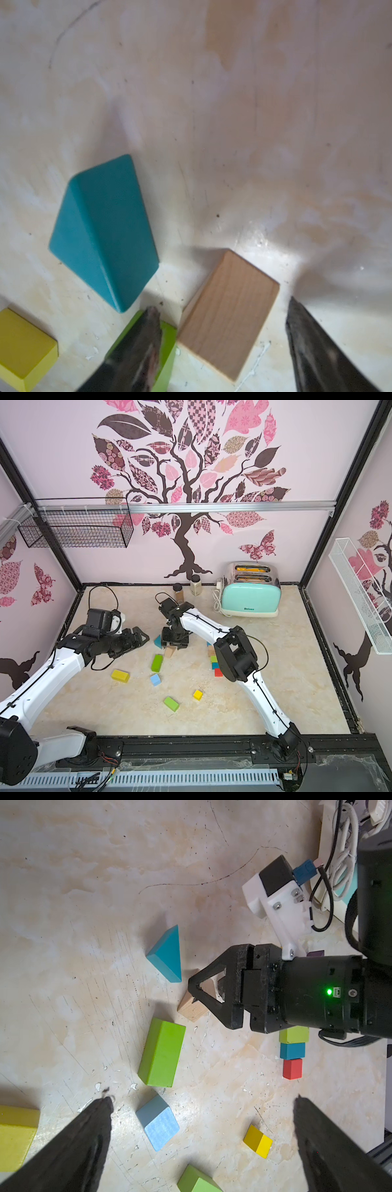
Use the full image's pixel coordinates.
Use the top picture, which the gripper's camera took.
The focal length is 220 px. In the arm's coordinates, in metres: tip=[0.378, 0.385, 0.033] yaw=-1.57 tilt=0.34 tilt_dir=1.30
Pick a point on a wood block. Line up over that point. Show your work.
Wood block: pixel (228, 315)
Going straight down, the gripper lands at: (225, 317)
Gap right in the picture ≈ 0.004 m
Gap up in the picture ≈ 0.011 m
Picture right, in the arm's axes = (cos(yaw), sin(yaw)) = (cos(-1.57), sin(-1.57)) = (0.001, -1.000)
Picture up, in the arm's axes = (-sin(yaw), cos(yaw)) = (1.000, 0.001)
Move = gap right · picture right + gap up · picture up = 0.004 · (0.001, -1.000) + 0.011 · (1.000, 0.001) = (0.011, -0.004) m
New position = tip + move = (0.378, 0.385) + (0.011, -0.004) = (0.389, 0.381) m
Length of the move = √(0.011² + (-0.004)²) = 0.012 m
Already lined up (within 0.02 m)? 0.012 < 0.02, so yes
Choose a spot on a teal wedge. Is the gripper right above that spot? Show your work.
Teal wedge: pixel (106, 233)
Going straight down, the gripper lands at: (225, 317)
Gap right in the picture ≈ -0.044 m
Gap up in the picture ≈ 0.037 m
Picture right, in the arm's axes = (cos(yaw), sin(yaw)) = (cos(-1.57), sin(-1.57)) = (0.001, -1.000)
Picture up, in the arm's axes = (-sin(yaw), cos(yaw)) = (1.000, 0.001)
Move = gap right · picture right + gap up · picture up = -0.044 · (0.001, -1.000) + 0.037 · (1.000, 0.001) = (0.037, 0.044) m
New position = tip + move = (0.378, 0.385) + (0.037, 0.044) = (0.415, 0.429) m
Length of the move = √(0.037² + 0.044²) = 0.057 m
Lined up (within 0.02 m)? 0.057 ≥ 0.02, so no
